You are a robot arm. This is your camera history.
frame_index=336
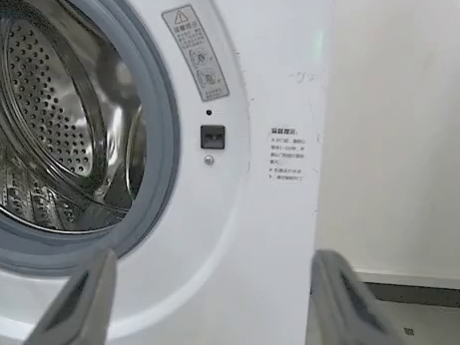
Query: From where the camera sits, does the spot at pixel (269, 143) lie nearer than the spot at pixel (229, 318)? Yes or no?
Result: Yes.
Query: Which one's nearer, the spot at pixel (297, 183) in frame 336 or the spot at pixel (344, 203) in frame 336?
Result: spot at pixel (297, 183) in frame 336
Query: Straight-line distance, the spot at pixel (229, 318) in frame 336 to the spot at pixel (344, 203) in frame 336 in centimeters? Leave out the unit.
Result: 54.3
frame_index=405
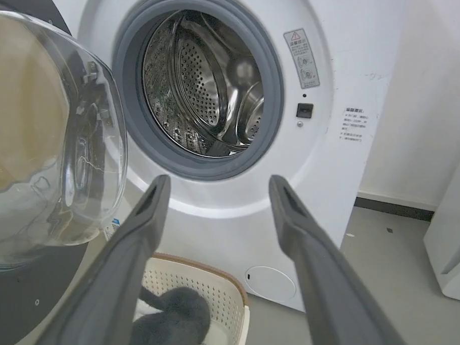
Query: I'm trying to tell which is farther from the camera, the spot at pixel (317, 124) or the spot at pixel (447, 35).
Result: spot at pixel (447, 35)
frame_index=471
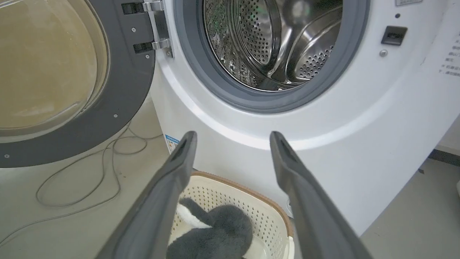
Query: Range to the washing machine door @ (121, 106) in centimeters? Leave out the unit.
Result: 41.8
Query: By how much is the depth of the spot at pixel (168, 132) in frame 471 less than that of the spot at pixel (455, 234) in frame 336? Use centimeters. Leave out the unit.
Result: 35.9
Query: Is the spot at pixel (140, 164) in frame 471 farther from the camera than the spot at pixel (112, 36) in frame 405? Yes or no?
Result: Yes.
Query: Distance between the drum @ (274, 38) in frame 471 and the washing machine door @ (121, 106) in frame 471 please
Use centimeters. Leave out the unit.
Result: 53.7
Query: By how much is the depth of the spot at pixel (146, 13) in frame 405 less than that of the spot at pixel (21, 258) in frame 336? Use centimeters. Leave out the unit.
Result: 14.5
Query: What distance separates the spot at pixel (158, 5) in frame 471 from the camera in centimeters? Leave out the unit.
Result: 36.4
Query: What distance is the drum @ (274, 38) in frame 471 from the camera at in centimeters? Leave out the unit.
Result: 63.9
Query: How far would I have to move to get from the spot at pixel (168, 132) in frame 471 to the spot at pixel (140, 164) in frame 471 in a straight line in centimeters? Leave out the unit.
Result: 23.1
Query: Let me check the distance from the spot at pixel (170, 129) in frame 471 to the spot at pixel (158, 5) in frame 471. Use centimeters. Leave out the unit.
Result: 33.6
